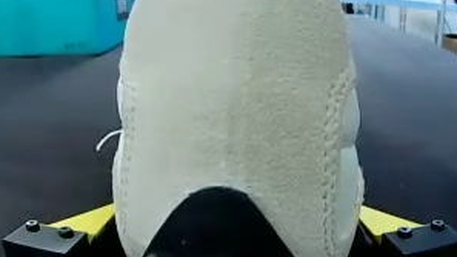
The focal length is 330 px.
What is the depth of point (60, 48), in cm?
49.4
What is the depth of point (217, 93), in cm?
7.1
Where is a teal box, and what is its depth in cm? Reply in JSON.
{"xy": [66, 13], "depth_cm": 47.2}
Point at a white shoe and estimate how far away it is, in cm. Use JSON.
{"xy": [237, 79], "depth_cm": 7.0}
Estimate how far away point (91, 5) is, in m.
0.469
